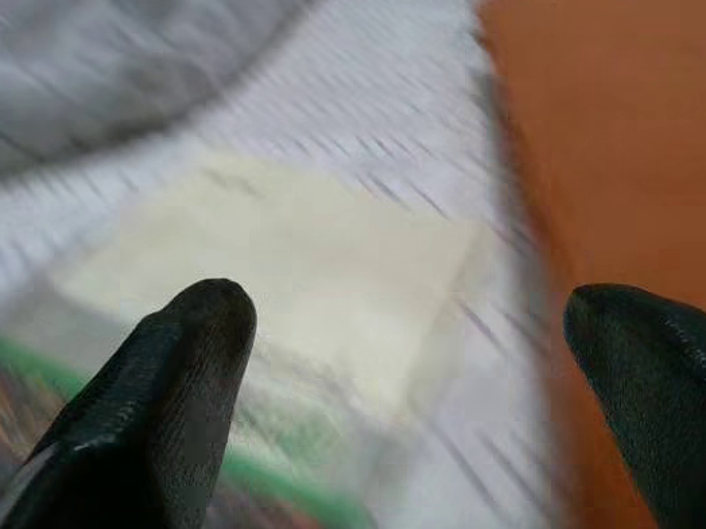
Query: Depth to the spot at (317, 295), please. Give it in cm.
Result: 27 cm
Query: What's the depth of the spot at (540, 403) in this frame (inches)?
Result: 9 in
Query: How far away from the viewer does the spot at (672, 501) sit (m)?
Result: 0.07 m
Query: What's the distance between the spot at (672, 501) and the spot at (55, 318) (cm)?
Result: 28 cm
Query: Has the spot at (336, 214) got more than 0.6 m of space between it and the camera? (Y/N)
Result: N
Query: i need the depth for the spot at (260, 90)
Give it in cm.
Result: 50 cm
